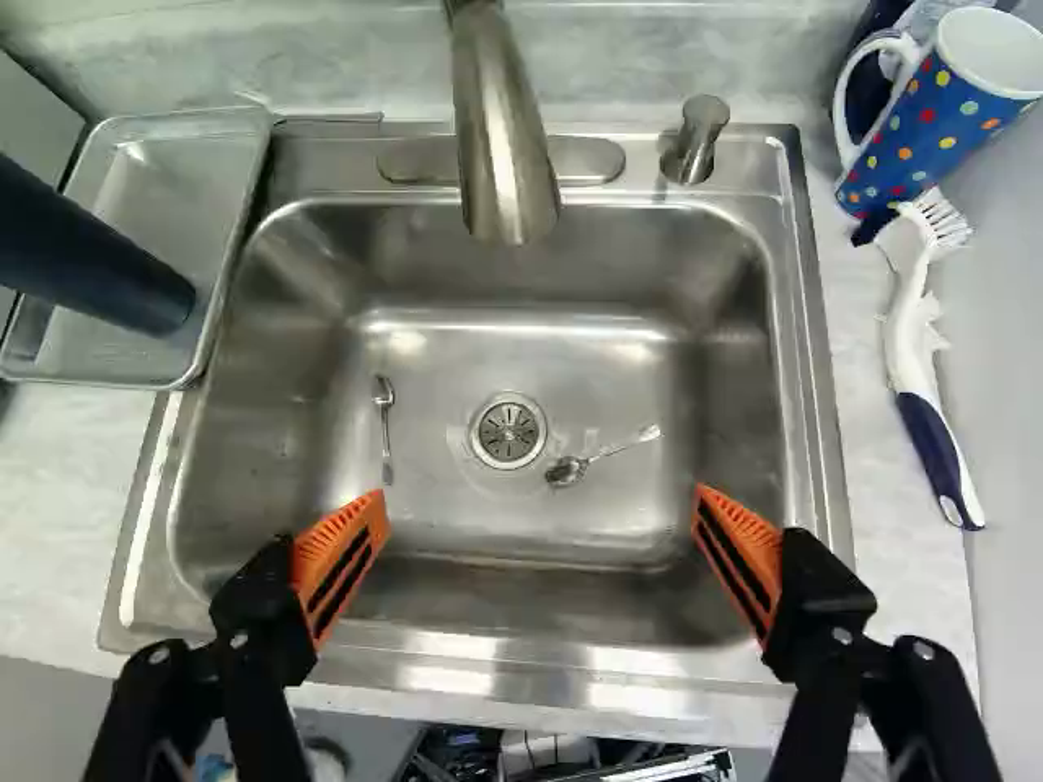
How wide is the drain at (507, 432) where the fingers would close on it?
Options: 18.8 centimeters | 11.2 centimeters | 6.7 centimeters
11.2 centimeters
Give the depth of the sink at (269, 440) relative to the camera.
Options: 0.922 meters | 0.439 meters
0.439 meters
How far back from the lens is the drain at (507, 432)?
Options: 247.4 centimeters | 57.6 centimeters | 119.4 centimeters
57.6 centimeters
